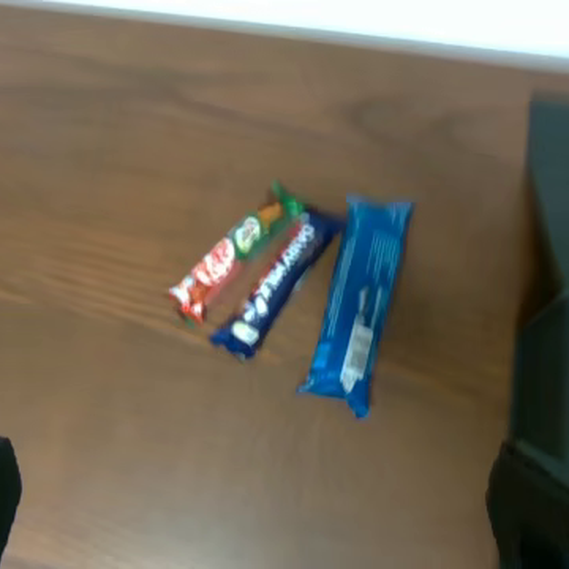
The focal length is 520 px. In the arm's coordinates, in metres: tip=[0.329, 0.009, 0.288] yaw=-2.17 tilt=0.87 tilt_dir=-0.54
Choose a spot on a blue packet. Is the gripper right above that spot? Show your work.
Blue packet: at (369, 260)
Spot straight below the gripper: (278, 499)
Gap right in the picture ≈ 0.072 m
Gap up in the picture ≈ 0.167 m
Picture right, in the arm's axes = (cos(yaw), sin(yaw)) = (cos(-2.17), sin(-2.17)) = (-0.564, -0.826)
Picture up, in the arm's axes = (-sin(yaw), cos(yaw)) = (0.826, -0.564)
Move = gap right * picture right + gap up * picture up = 0.072 * (-0.564, -0.826) + 0.167 * (0.826, -0.564) = (0.097, -0.154) m
New position = tip + move = (0.329, 0.009) + (0.097, -0.154) = (0.426, -0.145) m
Length of the move = sqrt(0.097^2 + (-0.154)^2) = 0.182 m
Lined up (within 0.02 m)? 0.182 >= 0.02, so no
